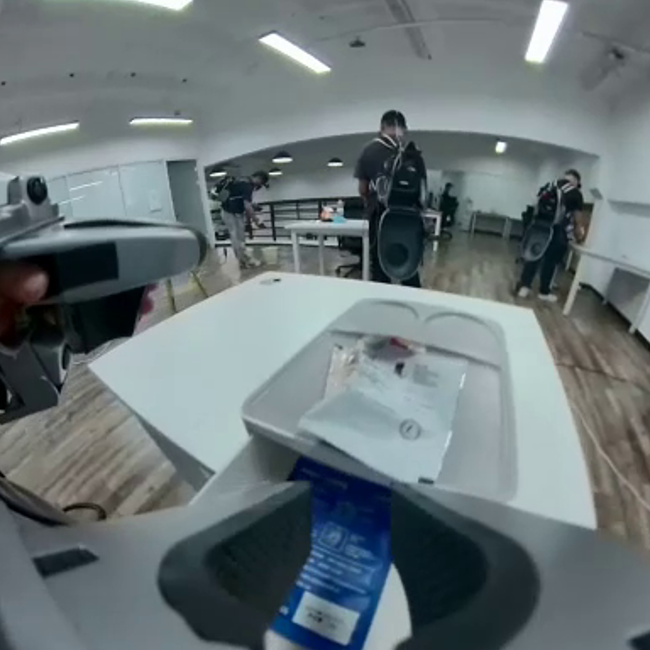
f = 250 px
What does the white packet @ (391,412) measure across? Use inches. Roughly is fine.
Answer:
3 inches
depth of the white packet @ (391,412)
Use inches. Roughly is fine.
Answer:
7 inches
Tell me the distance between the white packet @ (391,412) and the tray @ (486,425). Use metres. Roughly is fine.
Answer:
0.07 metres
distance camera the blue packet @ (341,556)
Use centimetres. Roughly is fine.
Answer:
15 centimetres
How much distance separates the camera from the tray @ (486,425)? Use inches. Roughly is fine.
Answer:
7 inches
